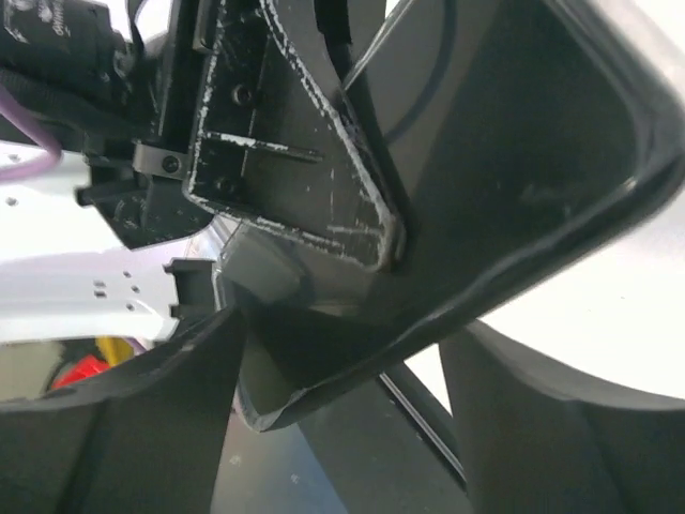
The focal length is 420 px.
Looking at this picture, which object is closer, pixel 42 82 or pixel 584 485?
pixel 584 485

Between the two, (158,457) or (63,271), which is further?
(63,271)

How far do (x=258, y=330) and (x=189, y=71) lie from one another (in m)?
0.09

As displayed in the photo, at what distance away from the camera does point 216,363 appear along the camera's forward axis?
0.385 ft

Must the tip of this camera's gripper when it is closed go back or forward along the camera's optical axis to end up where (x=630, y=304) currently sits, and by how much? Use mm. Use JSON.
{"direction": "forward", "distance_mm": 109}

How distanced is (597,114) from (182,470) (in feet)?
0.35

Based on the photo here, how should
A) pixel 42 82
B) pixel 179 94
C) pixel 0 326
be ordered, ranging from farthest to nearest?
pixel 0 326 > pixel 42 82 > pixel 179 94

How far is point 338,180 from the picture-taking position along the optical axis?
0.356ft

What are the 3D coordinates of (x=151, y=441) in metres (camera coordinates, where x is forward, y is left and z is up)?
(0.078, 0.036, -0.034)

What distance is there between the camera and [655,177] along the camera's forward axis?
2.44 inches

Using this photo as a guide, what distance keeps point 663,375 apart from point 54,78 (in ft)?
1.14

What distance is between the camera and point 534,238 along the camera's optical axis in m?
0.08

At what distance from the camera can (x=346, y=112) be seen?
0.11m

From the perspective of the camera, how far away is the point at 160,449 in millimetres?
82

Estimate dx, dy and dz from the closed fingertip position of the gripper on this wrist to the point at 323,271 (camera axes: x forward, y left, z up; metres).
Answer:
(-0.028, 0.004, 0.015)

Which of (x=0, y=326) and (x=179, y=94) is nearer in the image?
(x=179, y=94)

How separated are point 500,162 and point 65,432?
0.08 metres

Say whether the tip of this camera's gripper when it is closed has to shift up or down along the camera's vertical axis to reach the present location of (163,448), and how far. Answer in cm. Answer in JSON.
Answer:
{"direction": "down", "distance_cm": 1.9}

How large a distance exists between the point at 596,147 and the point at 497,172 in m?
0.02

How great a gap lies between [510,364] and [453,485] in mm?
302

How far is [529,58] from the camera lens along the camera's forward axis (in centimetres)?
7.7

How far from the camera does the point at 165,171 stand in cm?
14.3

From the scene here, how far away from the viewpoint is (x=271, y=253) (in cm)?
14.5

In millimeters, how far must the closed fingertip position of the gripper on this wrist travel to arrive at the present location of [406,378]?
259

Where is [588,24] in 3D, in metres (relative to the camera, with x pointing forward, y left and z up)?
(0.070, -0.041, 0.040)

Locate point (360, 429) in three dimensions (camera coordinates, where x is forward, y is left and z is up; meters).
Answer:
(0.419, -0.017, -0.168)

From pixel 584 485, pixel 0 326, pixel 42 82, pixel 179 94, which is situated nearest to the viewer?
pixel 584 485
